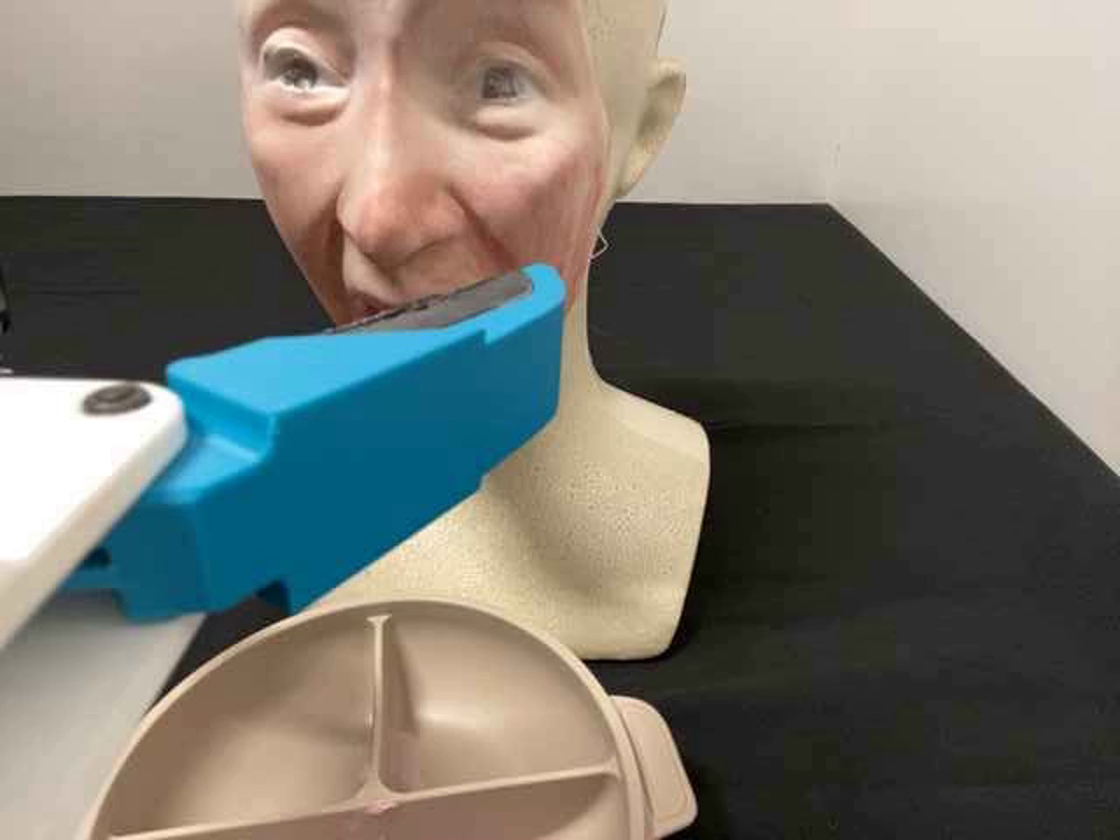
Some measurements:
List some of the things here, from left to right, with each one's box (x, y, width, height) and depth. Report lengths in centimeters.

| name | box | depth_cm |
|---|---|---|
| beige divided plate | [84, 602, 612, 238] | 29.3 |
| mannequin head | [238, 0, 446, 322] | 20.2 |

